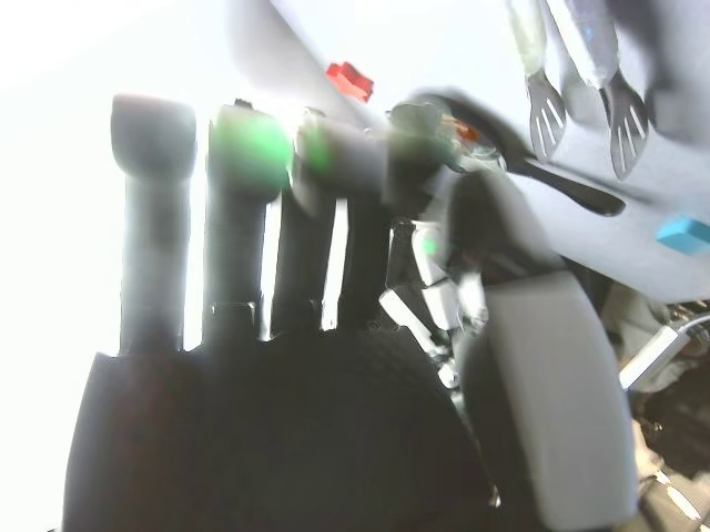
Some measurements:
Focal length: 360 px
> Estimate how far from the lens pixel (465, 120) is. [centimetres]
37.1 centimetres
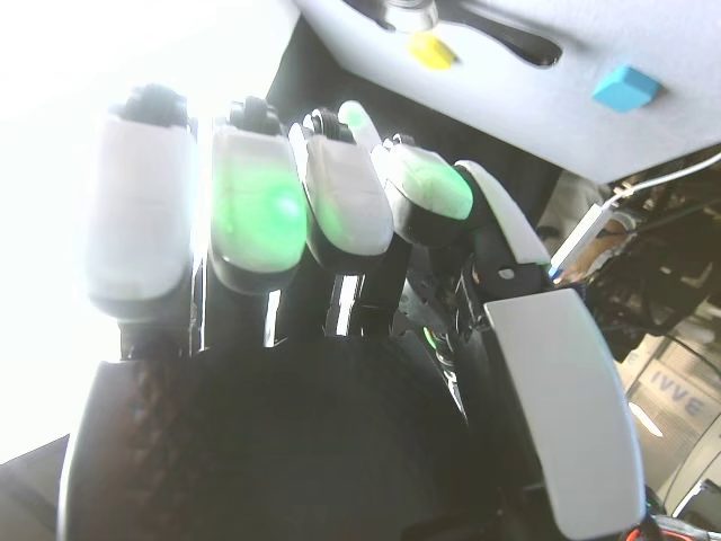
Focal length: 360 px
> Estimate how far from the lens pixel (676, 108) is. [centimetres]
32.4 centimetres
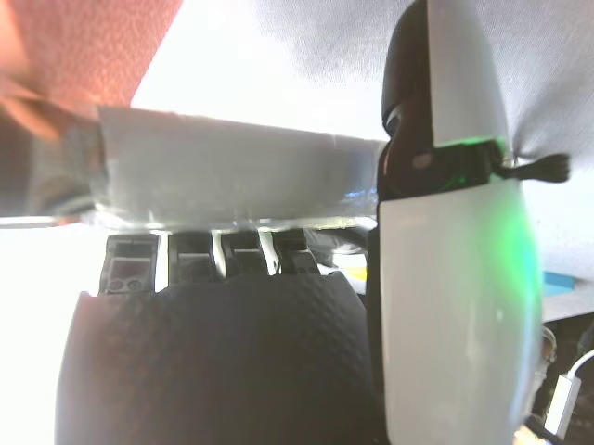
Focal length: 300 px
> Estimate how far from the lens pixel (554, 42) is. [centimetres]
10.7 centimetres
